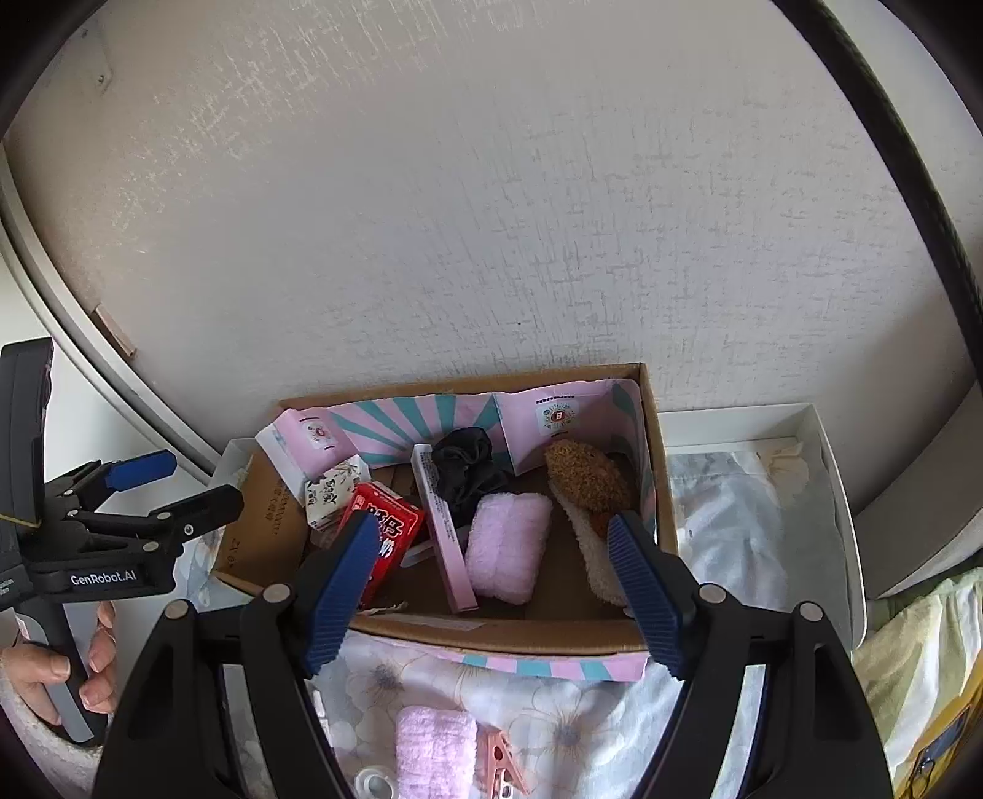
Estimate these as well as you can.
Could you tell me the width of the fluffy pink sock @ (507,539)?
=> Around 4.6 centimetres across.
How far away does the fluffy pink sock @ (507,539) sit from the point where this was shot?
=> I'd say 22.1 centimetres.
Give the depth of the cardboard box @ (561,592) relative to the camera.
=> Maybe 22.1 centimetres.
